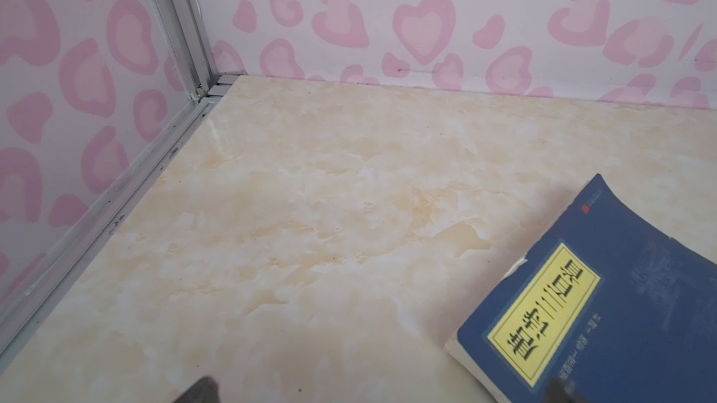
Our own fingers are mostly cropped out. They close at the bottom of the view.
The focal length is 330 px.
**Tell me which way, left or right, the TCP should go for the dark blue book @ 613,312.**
right

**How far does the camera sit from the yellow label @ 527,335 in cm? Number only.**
18.3

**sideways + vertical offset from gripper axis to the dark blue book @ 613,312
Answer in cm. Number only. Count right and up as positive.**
(14.4, -5.6)

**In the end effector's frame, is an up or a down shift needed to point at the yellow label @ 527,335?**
down

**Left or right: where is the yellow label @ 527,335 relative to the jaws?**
right

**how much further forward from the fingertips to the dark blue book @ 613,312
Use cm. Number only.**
8.9

